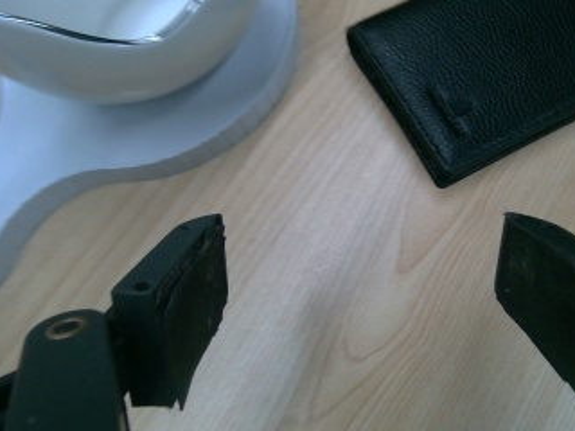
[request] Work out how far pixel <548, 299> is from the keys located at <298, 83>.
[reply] not in the image
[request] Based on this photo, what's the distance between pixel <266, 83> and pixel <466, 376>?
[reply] 15.8 cm
